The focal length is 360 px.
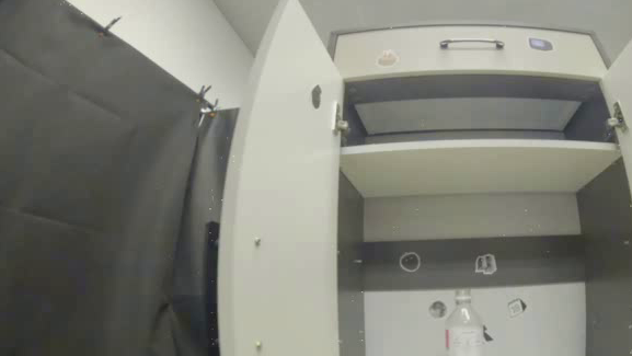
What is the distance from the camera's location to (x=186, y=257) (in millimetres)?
1110

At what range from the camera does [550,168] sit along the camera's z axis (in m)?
0.56

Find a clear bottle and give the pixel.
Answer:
(464, 347)

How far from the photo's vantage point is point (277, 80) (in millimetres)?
387

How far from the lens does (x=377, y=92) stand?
67.9cm

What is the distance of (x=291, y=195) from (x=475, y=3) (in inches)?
84.23

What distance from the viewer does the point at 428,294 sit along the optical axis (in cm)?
68.6

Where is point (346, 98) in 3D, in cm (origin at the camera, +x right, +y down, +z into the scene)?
(5.3, -18.1, 68.1)

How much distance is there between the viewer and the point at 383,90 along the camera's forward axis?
2.196 ft

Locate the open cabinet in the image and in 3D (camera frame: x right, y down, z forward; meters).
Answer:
[472, 54], at (0.271, -0.283, 0.583)

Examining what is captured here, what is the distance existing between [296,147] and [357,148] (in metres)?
0.21

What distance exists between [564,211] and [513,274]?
0.22 metres

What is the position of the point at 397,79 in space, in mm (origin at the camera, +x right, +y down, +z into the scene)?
(140, -217, 632)

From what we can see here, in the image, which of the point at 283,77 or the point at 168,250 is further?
the point at 168,250

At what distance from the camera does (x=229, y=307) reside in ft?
0.84

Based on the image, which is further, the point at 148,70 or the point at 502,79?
the point at 148,70

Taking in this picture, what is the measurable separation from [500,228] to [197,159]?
3.628 feet

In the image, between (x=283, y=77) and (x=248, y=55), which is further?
(x=248, y=55)

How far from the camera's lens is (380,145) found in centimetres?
59.4
